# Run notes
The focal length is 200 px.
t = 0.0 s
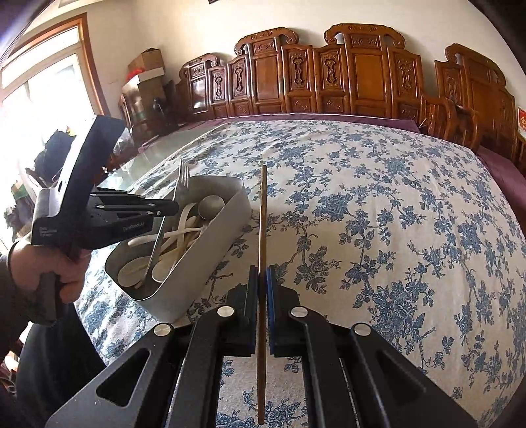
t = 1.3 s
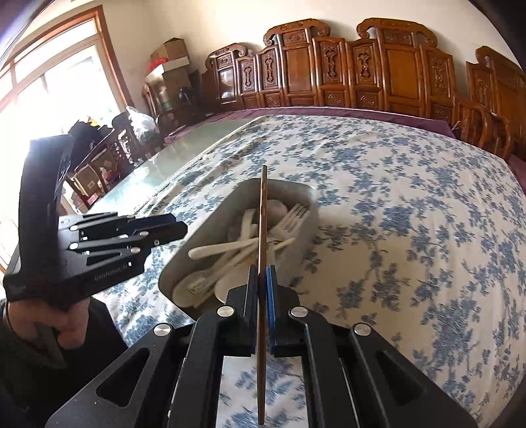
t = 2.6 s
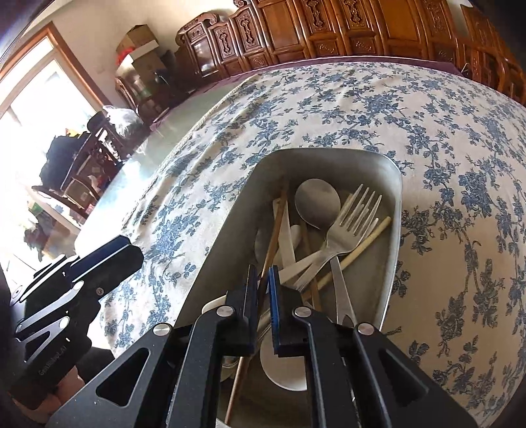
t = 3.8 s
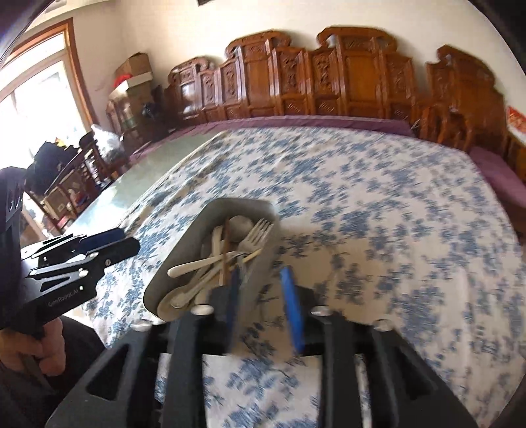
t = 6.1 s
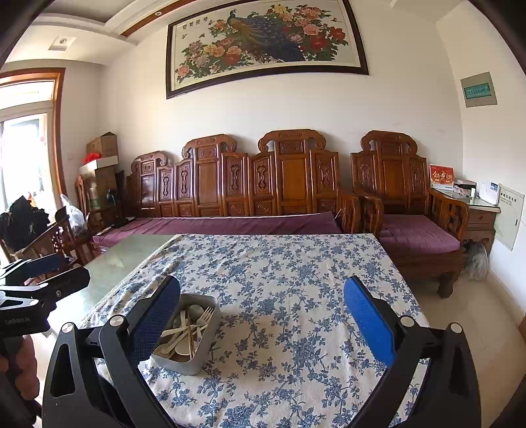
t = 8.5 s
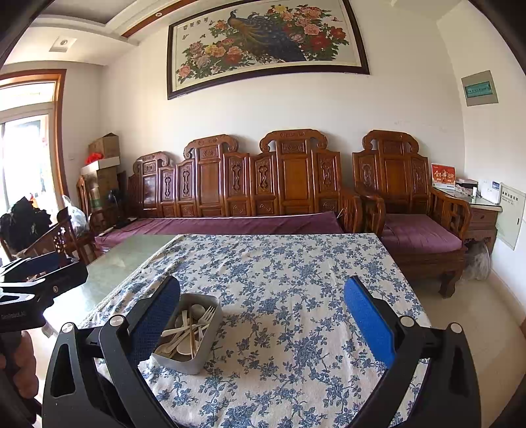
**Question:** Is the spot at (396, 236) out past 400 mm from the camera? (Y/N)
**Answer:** Y

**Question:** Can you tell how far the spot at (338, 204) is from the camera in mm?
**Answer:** It's roughly 1440 mm from the lens.

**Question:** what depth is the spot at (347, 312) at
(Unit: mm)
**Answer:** Around 448 mm.

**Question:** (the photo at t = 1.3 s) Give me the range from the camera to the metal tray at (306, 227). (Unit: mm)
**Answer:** Roughly 225 mm from the viewpoint.

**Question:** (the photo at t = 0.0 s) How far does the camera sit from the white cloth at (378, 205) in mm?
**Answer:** It's 265 mm away.

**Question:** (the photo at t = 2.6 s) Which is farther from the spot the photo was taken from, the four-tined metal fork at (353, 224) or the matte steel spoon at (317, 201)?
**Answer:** I think the matte steel spoon.

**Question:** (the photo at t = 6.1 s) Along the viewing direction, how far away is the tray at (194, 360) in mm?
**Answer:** I'd estimate 305 mm.

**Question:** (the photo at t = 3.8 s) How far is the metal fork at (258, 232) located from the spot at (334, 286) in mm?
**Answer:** roughly 134 mm

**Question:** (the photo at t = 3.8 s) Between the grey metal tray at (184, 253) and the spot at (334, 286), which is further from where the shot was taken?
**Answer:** The grey metal tray at (184, 253).

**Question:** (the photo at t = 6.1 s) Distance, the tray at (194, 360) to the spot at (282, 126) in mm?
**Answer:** Looks like 1580 mm.

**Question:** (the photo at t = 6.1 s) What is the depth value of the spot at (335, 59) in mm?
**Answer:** Close to 1157 mm.

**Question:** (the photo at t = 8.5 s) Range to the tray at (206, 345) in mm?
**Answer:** The camera is 362 mm from the tray at (206, 345).

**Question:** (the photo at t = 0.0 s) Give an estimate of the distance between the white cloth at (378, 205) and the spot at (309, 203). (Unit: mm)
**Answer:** About 106 mm apart.

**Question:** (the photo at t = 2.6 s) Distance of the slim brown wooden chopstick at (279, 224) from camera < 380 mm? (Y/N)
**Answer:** Y

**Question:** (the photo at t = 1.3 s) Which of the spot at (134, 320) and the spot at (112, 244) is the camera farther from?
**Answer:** The spot at (134, 320) is further.

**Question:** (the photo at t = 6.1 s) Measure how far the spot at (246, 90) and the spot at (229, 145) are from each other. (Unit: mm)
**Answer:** 499 mm or so.

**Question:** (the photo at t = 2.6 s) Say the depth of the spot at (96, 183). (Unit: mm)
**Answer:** Roughly 1054 mm.

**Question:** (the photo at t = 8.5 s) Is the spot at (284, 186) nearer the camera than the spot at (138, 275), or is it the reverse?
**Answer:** The spot at (138, 275).

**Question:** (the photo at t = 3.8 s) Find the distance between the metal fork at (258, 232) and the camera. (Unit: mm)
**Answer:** It's roughly 301 mm from the lens.

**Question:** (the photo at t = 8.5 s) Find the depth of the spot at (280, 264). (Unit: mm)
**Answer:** Depth: 703 mm.

